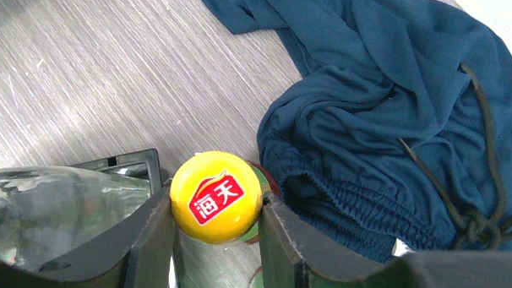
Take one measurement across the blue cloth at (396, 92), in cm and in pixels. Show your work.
Actual size ≈ 23.6 cm
Endpoints: (259, 148), (507, 48)
Size in the image = √((507 − 259)² + (148 − 48)²) = 267 px
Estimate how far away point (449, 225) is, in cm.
29.9
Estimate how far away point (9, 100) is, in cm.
37.6
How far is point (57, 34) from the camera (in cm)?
38.2
